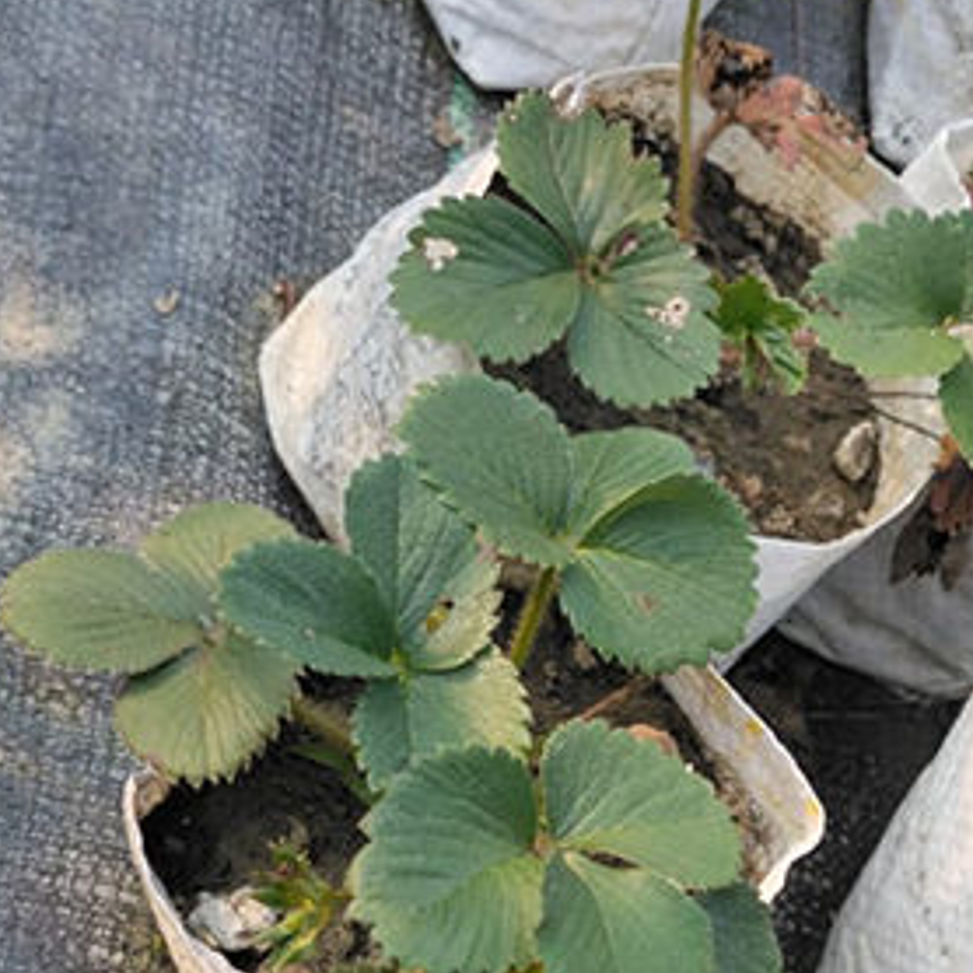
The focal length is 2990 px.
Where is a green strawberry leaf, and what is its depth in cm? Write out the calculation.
Pixel: (596, 519)
Opposite edges: (418, 393), (747, 624)
Size in pixels = √((747 - 418)² + (624 - 393)²) = 402 px
Physical size ≈ 11.3 cm
Distance = focal length · physical size / size in pixels = 2990 · 11.3 / 402 = 84.0 cm
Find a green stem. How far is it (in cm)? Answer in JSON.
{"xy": [687, 113], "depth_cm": 99.0}
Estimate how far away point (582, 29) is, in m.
1.172
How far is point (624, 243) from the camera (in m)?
0.932
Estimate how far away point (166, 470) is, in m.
1.016
